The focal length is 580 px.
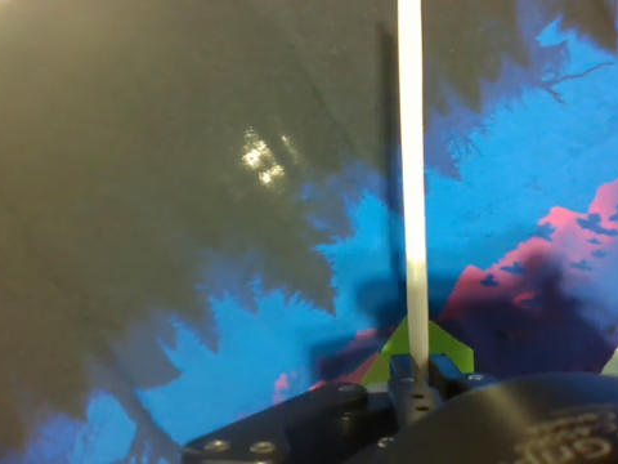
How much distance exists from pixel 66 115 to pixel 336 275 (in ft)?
0.726

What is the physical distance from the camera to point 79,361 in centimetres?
42.2

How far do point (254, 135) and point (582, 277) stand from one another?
0.860 feet

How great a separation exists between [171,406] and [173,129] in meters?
0.199

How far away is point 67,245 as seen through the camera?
418mm

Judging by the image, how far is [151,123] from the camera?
0.416 metres

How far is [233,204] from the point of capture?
41.9 cm

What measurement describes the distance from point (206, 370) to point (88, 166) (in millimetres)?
167

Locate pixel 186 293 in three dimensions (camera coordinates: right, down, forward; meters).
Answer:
(-0.088, 0.044, 0.421)

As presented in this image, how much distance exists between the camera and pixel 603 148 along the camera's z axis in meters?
0.423

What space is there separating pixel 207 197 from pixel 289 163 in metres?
0.063

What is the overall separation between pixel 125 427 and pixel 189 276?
0.388 feet

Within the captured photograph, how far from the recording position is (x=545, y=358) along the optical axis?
0.428m

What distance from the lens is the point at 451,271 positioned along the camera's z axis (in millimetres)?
424

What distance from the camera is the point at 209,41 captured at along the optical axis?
1.358 feet

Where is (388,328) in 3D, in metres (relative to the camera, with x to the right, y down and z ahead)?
(0.058, 0.070, 0.424)

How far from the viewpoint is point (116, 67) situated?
41.4 cm

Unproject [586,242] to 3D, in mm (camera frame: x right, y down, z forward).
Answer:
(204, 8, 426)
